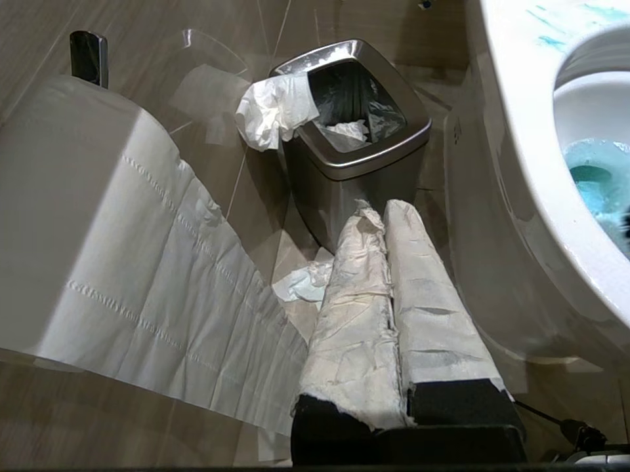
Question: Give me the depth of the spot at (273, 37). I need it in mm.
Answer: 684 mm.

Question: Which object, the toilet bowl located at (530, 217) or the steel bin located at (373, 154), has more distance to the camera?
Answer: The steel bin.

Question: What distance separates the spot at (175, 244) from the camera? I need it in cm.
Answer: 21.3 cm.

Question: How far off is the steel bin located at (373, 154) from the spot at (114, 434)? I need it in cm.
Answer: 40.9 cm.

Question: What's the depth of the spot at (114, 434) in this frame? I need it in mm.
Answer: 339 mm.

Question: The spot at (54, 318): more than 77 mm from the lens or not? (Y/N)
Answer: Y.

